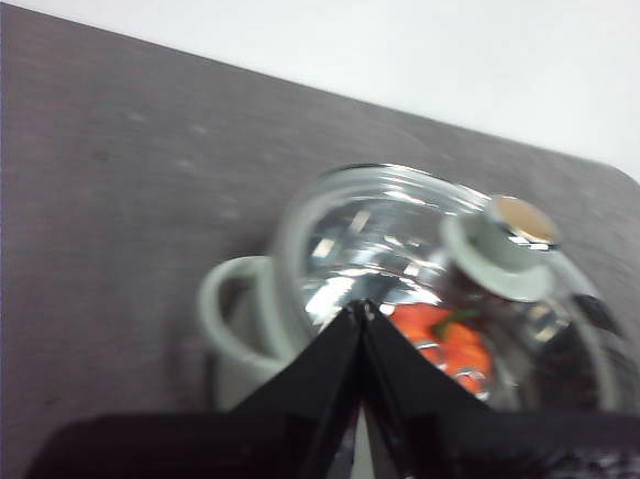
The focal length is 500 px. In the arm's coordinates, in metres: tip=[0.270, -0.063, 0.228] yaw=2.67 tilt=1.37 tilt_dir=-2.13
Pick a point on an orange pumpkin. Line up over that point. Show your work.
Orange pumpkin: at (450, 345)
Spot straight below the gripper: below the picture
Gap right in the picture ≈ 0.114 m
Gap up in the picture ≈ 0.132 m
Picture right, in the arm's axes = (cos(yaw), sin(yaw)) = (cos(2.67), sin(2.67)) = (-0.891, 0.454)
Picture up, in the arm's axes = (-sin(yaw), cos(yaw)) = (-0.454, -0.891)
Move = gap right × picture right + gap up × picture up = 0.114 × (-0.891, 0.454) + 0.132 × (-0.454, -0.891) = (-0.162, -0.066) m
Goal = tip + move = (0.270, -0.063) + (-0.162, -0.066) = (0.108, -0.129) m
Distance to move = √((-0.162)² + (-0.066)²) = 0.175 m
Already lined up (within 0.02 m)? 0.175 ≥ 0.02, so no
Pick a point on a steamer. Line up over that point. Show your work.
Steamer: at (288, 305)
Spot straight below the gripper: below the picture
Gap right in the picture ≈ -0.003 m
Gap up in the picture ≈ 0.085 m
Picture right, in the arm's axes = (cos(yaw), sin(yaw)) = (cos(2.67), sin(2.67)) = (-0.891, 0.454)
Picture up, in the arm's axes = (-sin(yaw), cos(yaw)) = (-0.454, -0.891)
Move = gap right × picture right + gap up × picture up = -0.003 × (-0.891, 0.454) + 0.085 × (-0.454, -0.891) = (-0.036, -0.077) m
Goal = tip + move = (0.270, -0.063) + (-0.036, -0.077) = (0.234, -0.140) m
Distance to move = √((-0.036)² + (-0.077)²) = 0.085 m
Already lined up (within 0.02 m)? 0.085 ≥ 0.02, so no
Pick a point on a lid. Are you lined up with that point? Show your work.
Lid: at (374, 237)
Spot straight below the gripper: below the picture
Gap right in the picture ≈ 0.057 m
Gap up in the picture ≈ 0.209 m
Picture right, in the arm's axes = (cos(yaw), sin(yaw)) = (cos(2.67), sin(2.67)) = (-0.891, 0.454)
Picture up, in the arm's axes = (-sin(yaw), cos(yaw)) = (-0.454, -0.891)
Move = gap right × picture right + gap up × picture up = 0.057 × (-0.891, 0.454) + 0.209 × (-0.454, -0.891) = (-0.146, -0.160) m
Goal = tip + move = (0.270, -0.063) + (-0.146, -0.160) = (0.124, -0.223) m
Distance to move = √((-0.146)² + (-0.160)²) = 0.217 m
Lined up (within 0.02 m)? 0.217 ≥ 0.02, so no
